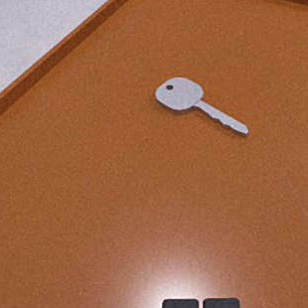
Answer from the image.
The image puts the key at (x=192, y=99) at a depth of 194 mm.
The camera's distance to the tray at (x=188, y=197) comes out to 162 mm.
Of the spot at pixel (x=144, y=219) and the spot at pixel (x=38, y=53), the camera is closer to the spot at pixel (x=144, y=219).
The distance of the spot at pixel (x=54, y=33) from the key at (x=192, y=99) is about 108 mm.
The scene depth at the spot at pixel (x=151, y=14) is 251 mm.
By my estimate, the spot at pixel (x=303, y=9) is 245 mm from the camera.
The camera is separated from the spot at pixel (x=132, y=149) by 181 mm.
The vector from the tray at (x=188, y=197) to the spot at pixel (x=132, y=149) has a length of 36 mm.
